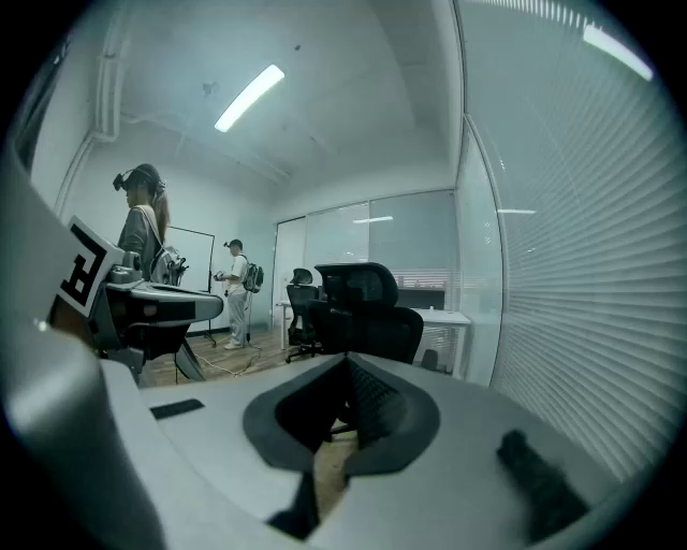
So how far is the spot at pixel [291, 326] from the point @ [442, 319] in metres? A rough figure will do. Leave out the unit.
1.8
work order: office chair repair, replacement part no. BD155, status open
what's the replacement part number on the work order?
the replacement part number is BD155.
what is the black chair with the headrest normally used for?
it's for sitting on, usually while working at a desk.
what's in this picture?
a fisheye view of a white-walled office with black office chairs, two people wearing gear on their heads, and part of a gripper up close.
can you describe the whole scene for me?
it's a bright office room seen through a round wide-angle lens, with glass panels and blinds on the right and a strip light on the ceiling. two people stand on the left side wearing headgear, and black office chairs sit near a white table in the middle. gripper parts fill the foreground, and a black and white square marker shows on the left.
